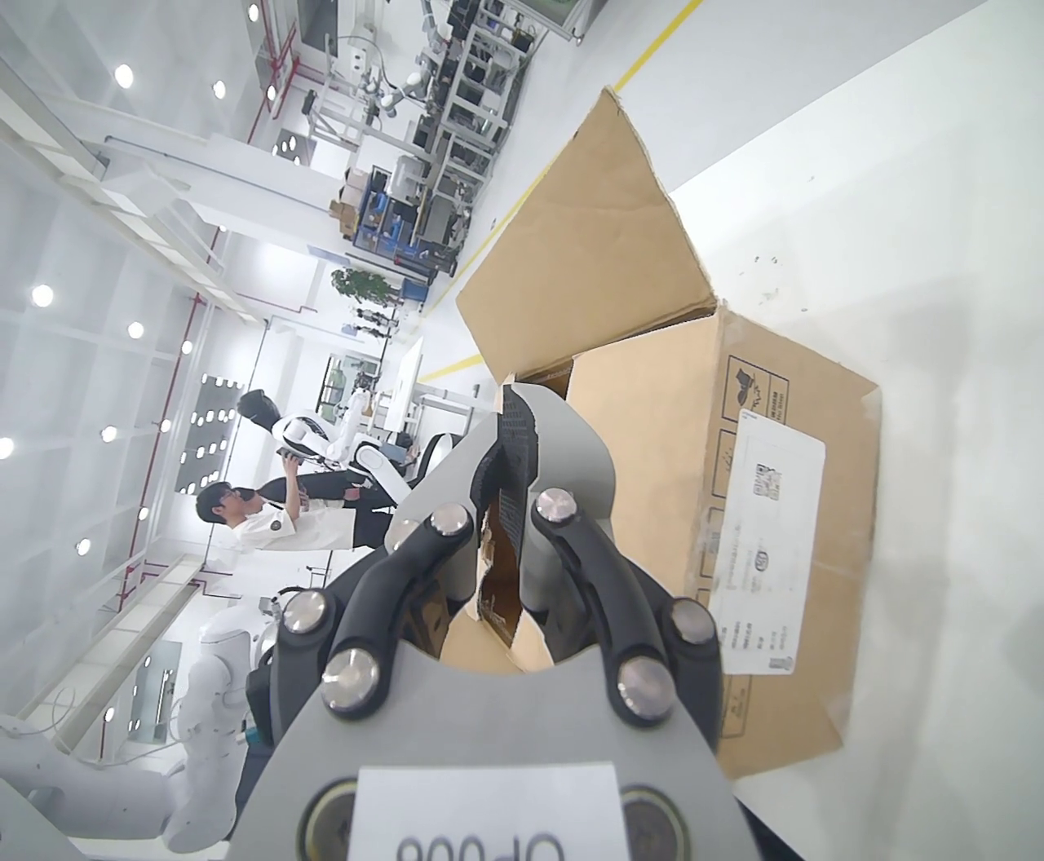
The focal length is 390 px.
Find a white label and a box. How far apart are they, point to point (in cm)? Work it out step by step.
White label: pixel (763, 566), depth ≈ 19.0 cm
Box: pixel (665, 413), depth ≈ 20.1 cm
Gap across the image ≈ 9.1 cm
Depth gap = 20.1 - 19.0 = 1.1 cm
Straight-line distance = √(gap across the image² + depth gap²) = √(9.1² + 1.1²) = 9.2 cm
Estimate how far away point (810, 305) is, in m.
0.30
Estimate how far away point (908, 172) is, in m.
0.25
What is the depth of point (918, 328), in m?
0.23
